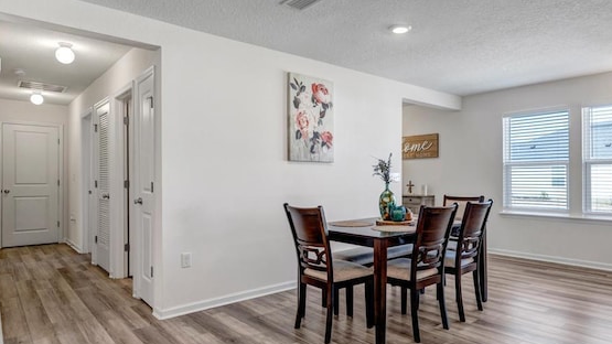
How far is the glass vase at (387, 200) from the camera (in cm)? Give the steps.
Edge pixels: (385, 181), (393, 220)
Actual size ≈ 32.9 cm
Size in the image = √((393 − 385)² + (220 − 181)²) = 40 px
Focal length ≈ 400 px
Distance from the camera = focal length × actual size ÷ size in the image = 400 × 32.9 ÷ 40 = 329.0 cm
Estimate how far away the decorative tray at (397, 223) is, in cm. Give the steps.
Edge pixels: (375, 222), (415, 222)
Actual size ≈ 32.2 cm
Size in the image = 415 − 375 = 40 px
Distance from the camera = focal length × actual size ÷ size in the image = 400 × 32.2 ÷ 40 = 322.0 cm
